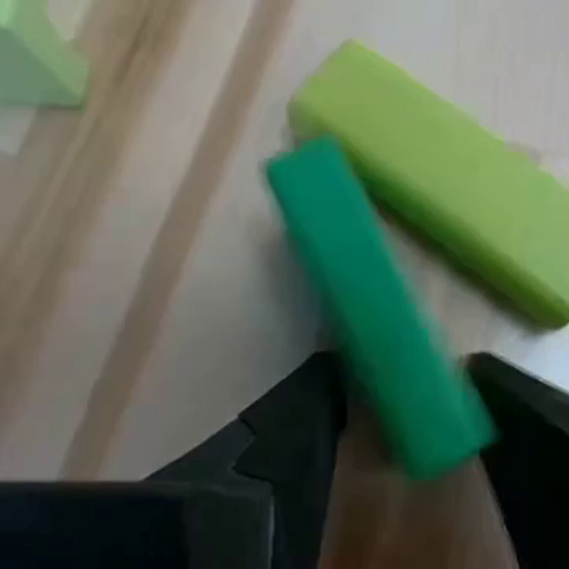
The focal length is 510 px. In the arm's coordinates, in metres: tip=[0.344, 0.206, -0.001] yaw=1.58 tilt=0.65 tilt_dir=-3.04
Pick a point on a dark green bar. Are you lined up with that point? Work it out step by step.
Dark green bar: at (376, 331)
Going straight down, the gripper lands at: (409, 375)
Gap right in the picture ≈ -0.006 m
Gap up in the picture ≈ 0.004 m
Picture right, in the arm's axes = (cos(yaw), sin(yaw)) = (cos(1.58), sin(1.58)) = (-0.009, 1.000)
Picture up, in the arm's axes = (-sin(yaw), cos(yaw)) = (-1.000, -0.009)
Move = gap right * picture right + gap up * picture up = -0.006 * (-0.009, 1.000) + 0.004 * (-1.000, -0.009) = (-0.004, -0.006) m
New position = tip + move = (0.344, 0.206) + (-0.004, -0.006) = (0.340, 0.200) m
Distance to move = sqrt((-0.004)^2 + (-0.006)^2) = 0.007 m
Lined up (within 0.02 m)? 0.007 < 0.02, so yes
